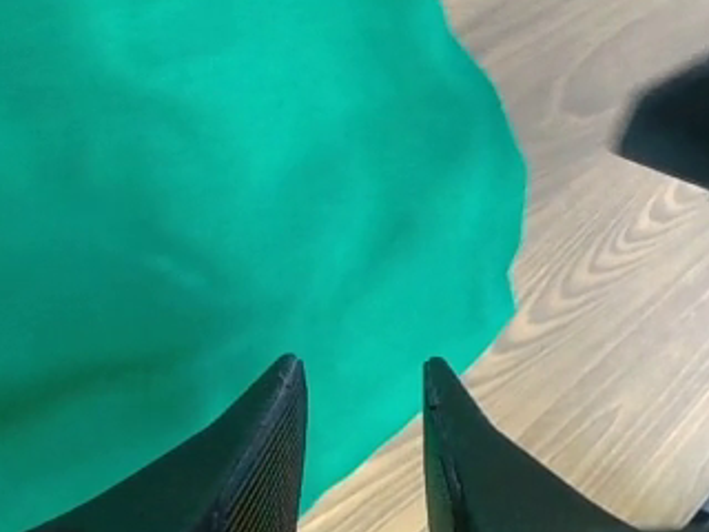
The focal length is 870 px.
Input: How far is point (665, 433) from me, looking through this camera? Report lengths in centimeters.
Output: That's 41.1 centimeters.
